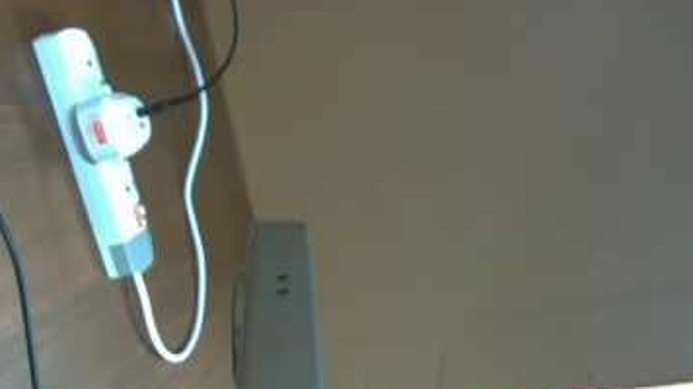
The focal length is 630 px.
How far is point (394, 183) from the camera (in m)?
0.868
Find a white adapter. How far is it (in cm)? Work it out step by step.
Location: (106, 131)
Edge pixels: (74, 29), (148, 265)
Size in pixels = sqrt((148 - 74)^2 + (265 - 29)^2) = 247 px
True size ≈ 20.3 cm
Distance from the camera = focal length * true size / size in pixels = 630 * 20.3 / 247 = 51.8 cm
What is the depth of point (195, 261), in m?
0.718
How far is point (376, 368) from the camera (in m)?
0.965
